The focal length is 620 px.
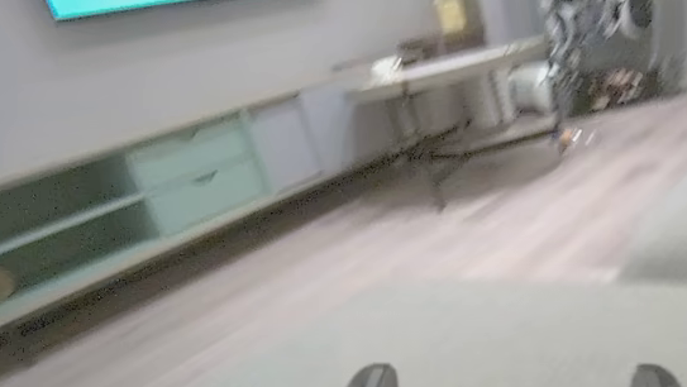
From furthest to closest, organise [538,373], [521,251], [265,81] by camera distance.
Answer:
1. [265,81]
2. [521,251]
3. [538,373]

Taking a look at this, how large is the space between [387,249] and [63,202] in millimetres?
1058

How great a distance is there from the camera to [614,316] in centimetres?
42.2

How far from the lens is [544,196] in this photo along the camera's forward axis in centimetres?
209.4

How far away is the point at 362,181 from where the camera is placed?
316.4 cm

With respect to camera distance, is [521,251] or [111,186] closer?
[521,251]

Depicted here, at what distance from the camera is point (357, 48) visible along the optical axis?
330.3 cm

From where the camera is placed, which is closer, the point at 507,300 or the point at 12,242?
the point at 507,300

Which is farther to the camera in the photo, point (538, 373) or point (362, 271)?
point (362, 271)

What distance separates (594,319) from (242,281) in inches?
72.86

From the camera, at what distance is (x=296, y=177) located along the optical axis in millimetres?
2650

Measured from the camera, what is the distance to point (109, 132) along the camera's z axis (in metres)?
2.490

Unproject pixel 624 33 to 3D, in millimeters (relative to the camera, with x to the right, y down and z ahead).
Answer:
(1464, -865, 3280)

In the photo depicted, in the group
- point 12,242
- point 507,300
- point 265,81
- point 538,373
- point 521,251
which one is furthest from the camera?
point 265,81

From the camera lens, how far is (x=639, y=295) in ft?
1.459

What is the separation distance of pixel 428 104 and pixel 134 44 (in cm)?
134.6

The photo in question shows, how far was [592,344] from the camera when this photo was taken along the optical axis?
1.288ft

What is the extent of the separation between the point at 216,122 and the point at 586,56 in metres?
1.969

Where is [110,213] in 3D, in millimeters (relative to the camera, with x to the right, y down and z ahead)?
(-761, 84, 2383)

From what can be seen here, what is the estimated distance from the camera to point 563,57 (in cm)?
329.2

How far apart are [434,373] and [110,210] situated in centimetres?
201.6

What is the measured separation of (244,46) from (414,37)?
1.081 meters

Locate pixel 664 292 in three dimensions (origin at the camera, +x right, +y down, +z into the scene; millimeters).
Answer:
(242, 70, 436)
